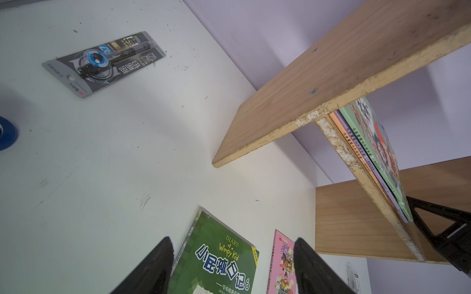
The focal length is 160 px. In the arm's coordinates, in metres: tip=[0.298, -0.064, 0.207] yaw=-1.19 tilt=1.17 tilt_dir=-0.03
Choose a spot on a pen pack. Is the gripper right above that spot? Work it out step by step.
Pen pack: pixel (104, 60)
Where the gripper would land: (136, 250)
Gap right in the picture ~ -0.116 m
Gap up in the picture ~ 0.241 m
Picture right, in the arm's axes = (cos(yaw), sin(yaw)) = (cos(-1.19), sin(-1.19)) = (0.372, -0.928)
Picture up, in the arm's axes = (-sin(yaw), cos(yaw)) = (0.928, 0.372)
Move = gap right * picture right + gap up * picture up = -0.116 * (0.372, -0.928) + 0.241 * (0.928, 0.372) = (0.180, 0.197) m
Goal = tip + move = (0.298, -0.064) + (0.180, 0.197) = (0.478, 0.133) m
Length of the move = sqrt(0.180**2 + 0.197**2) = 0.267 m
Lined up (within 0.02 m)? 0.267 >= 0.02, so no
